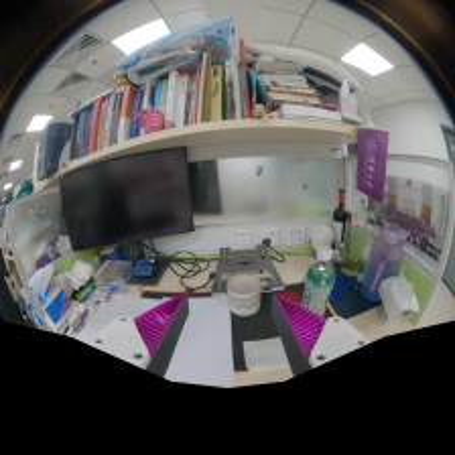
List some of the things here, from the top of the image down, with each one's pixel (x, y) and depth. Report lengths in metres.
- book: [181, 84], 0.380 m
- book: [128, 92], 0.382 m
- book: [171, 100], 0.380 m
- book: [216, 112], 0.422 m
- pink cup: [153, 120], 0.387 m
- black computer monitor: [143, 196], 0.581 m
- dark wine bottle: [340, 214], 0.604 m
- clear plastic bottle: [319, 281], 0.276 m
- white paper sheet: [118, 305], 0.458 m
- white paper sheet: [204, 354], 0.309 m
- white paper sheet: [269, 354], 0.295 m

